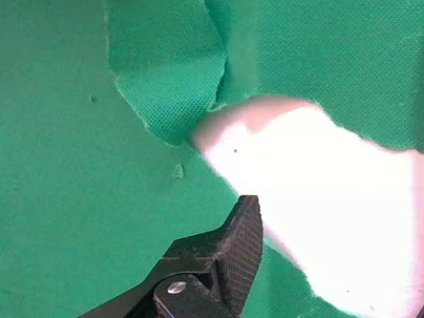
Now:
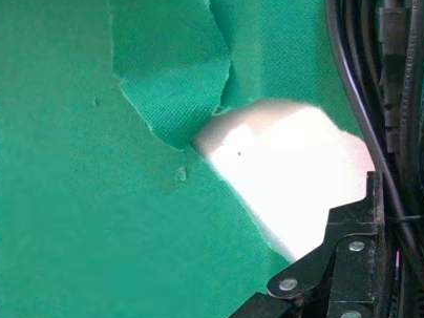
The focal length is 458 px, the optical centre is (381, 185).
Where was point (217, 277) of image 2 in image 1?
hidden
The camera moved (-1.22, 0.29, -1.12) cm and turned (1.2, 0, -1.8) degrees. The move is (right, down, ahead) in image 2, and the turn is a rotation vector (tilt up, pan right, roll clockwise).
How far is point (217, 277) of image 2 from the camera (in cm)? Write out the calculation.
In image 1: hidden, so can't triangulate
Depth ~ 25.3 cm
